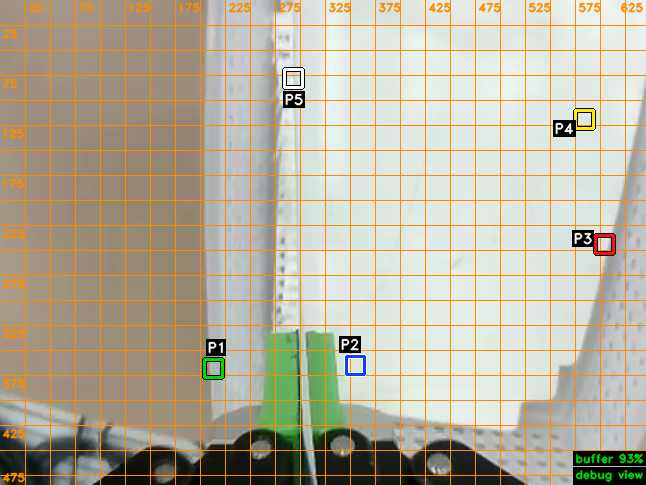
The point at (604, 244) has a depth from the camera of 29.3 cm.
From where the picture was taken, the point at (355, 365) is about 33.7 cm away.
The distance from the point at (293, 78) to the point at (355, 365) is 16.4 cm.
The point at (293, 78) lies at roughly 27.8 cm from the camera.
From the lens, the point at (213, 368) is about 26.7 cm away.
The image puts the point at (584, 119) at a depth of 27.2 cm.
